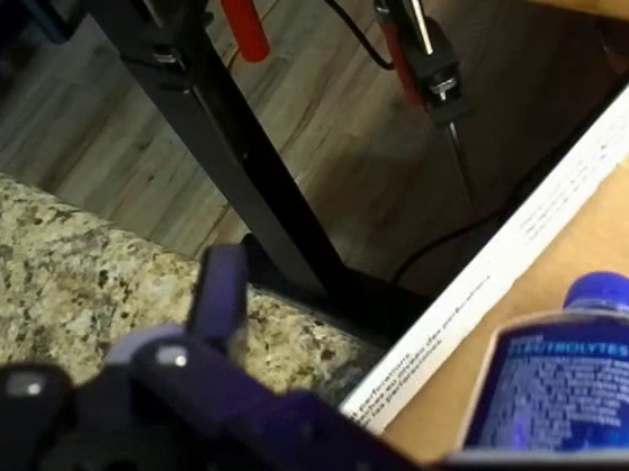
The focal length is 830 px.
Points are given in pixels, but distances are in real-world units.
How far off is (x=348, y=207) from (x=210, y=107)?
63.4 cm

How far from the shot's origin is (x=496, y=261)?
1.060ft

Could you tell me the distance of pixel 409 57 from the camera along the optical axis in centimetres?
41.6

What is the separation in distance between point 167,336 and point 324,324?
0.250 metres

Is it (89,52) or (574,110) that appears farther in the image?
(89,52)

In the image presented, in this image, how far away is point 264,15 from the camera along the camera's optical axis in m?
1.745

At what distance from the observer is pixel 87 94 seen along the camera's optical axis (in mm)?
1756

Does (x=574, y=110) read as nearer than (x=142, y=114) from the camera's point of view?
Yes

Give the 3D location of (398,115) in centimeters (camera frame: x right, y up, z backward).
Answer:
(15.3, 21.9, -148.4)

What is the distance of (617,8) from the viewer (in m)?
0.336

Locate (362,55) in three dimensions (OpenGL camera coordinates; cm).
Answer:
(9.4, 34.9, -158.1)

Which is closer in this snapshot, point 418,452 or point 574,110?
point 418,452

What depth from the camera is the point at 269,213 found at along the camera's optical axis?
39.13 inches

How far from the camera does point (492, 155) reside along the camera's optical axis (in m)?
1.390

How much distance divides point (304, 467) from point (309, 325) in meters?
0.280

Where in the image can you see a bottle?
(569, 386)

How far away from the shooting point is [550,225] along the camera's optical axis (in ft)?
1.110

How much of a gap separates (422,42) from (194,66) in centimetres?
39.7
